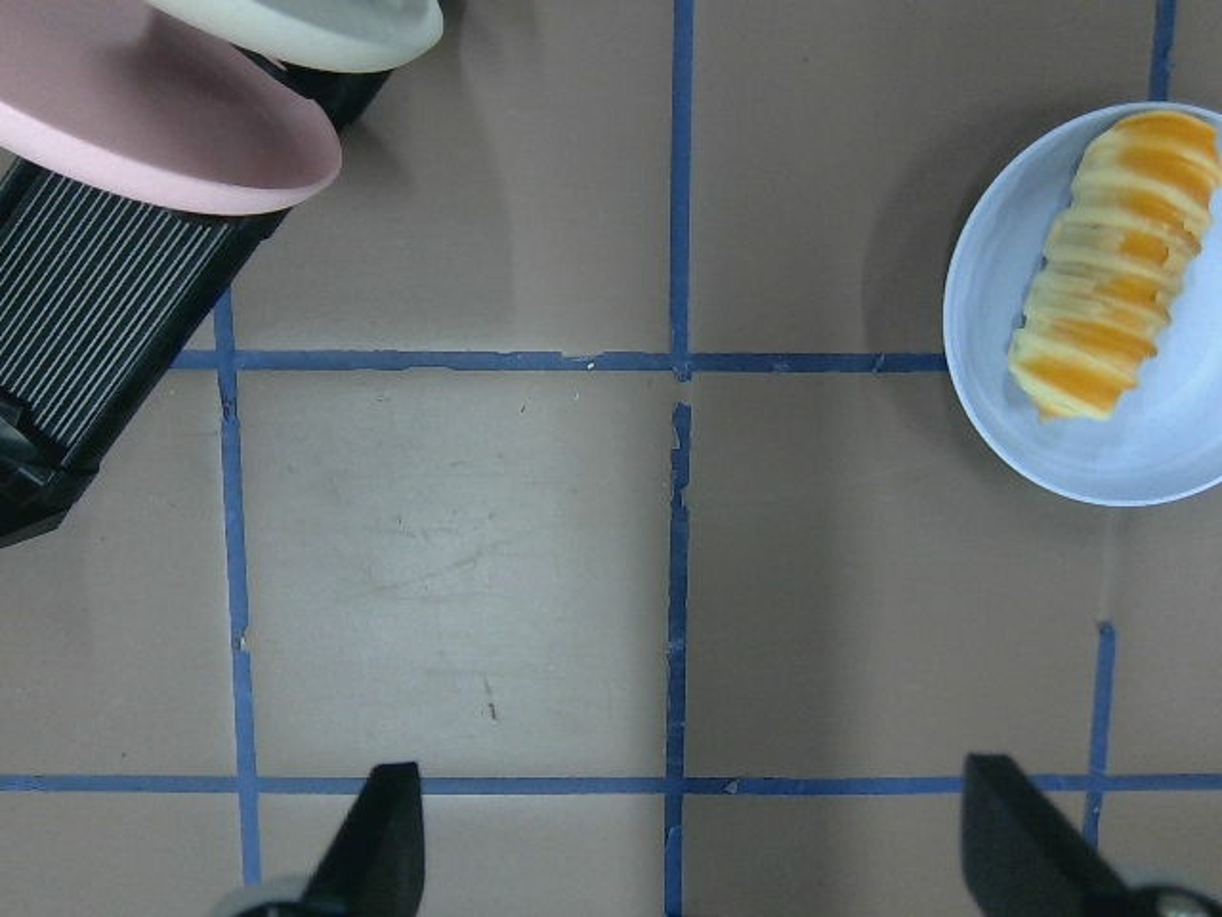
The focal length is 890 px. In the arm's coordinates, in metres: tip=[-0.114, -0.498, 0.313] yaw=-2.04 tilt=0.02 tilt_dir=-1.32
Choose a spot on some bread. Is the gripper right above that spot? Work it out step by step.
Bread: pixel (1121, 243)
Where the gripper would land: (632, 510)
Error right in the picture ≈ 0.233 m
Error up in the picture ≈ 0.129 m
Picture right, in the arm's axes = (cos(yaw), sin(yaw)) = (cos(-2.04), sin(-2.04)) = (-0.452, -0.892)
Picture up, in the arm's axes = (-sin(yaw), cos(yaw)) = (0.892, -0.452)
Move = error right * picture right + error up * picture up = 0.233 * (-0.452, -0.892) + 0.129 * (0.892, -0.452) = (0.010, -0.266) m
New position = tip + move = (-0.114, -0.498) + (0.010, -0.266) = (-0.104, -0.764) m
Length of the move = sqrt(0.010^2 + (-0.266)^2) = 0.266 m
Lined up (within 0.02 m)? 0.266 >= 0.02, so no
